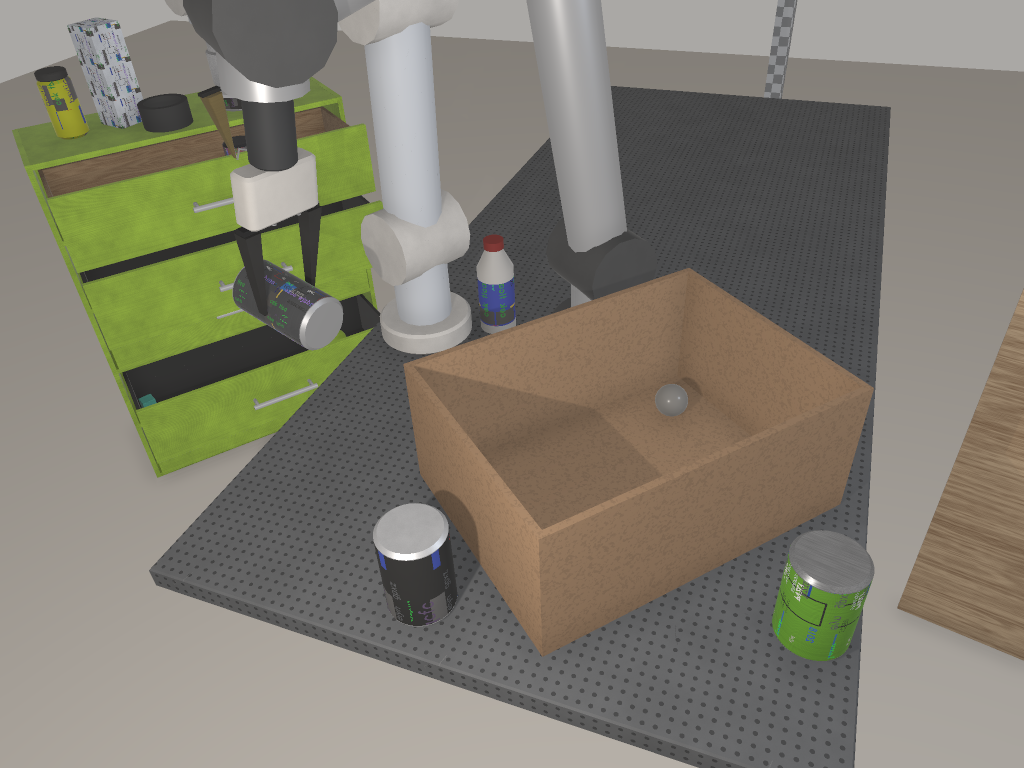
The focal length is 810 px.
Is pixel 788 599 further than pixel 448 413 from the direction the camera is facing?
No

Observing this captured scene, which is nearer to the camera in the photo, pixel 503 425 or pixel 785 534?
pixel 785 534

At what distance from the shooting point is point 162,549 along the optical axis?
1.855 metres

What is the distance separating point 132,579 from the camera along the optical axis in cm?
178.8

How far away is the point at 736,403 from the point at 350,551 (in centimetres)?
51.4

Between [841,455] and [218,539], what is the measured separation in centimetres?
70.6

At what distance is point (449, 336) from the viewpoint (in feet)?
3.936

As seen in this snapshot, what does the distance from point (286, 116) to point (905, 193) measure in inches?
118.67

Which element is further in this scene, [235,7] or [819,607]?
[819,607]

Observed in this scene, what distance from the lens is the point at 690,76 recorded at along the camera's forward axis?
4.458 m

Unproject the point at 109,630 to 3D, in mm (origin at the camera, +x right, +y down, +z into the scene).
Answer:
(-841, 515, 1683)

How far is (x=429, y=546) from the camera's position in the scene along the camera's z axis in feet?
2.506

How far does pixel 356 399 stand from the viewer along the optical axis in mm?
1128

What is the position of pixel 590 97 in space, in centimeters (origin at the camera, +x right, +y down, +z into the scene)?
(9.3, -33.9, 95.2)

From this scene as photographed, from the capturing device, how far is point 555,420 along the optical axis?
1.060 metres

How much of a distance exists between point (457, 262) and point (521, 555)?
0.790m

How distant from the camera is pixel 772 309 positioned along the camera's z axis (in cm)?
126.6
